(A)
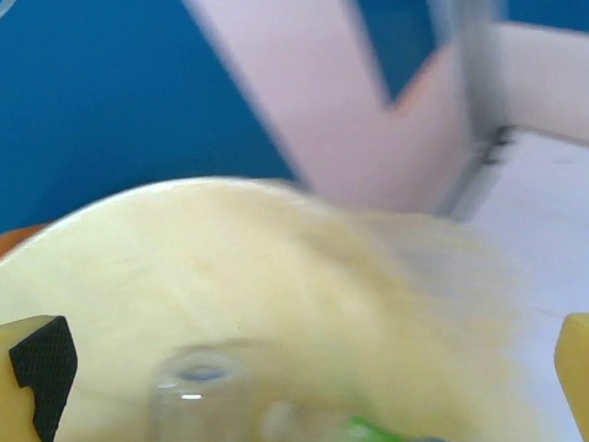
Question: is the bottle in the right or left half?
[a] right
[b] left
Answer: b

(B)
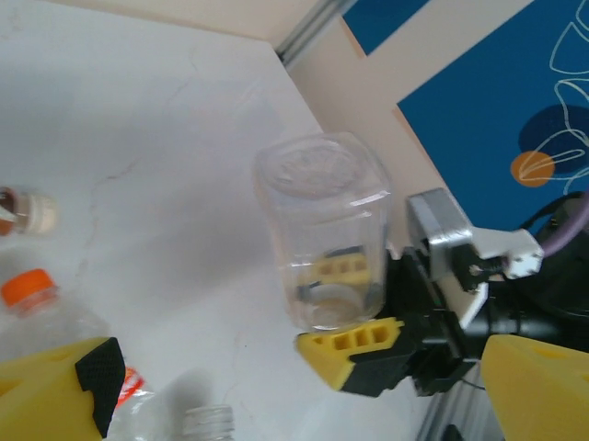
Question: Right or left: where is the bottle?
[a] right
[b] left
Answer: b

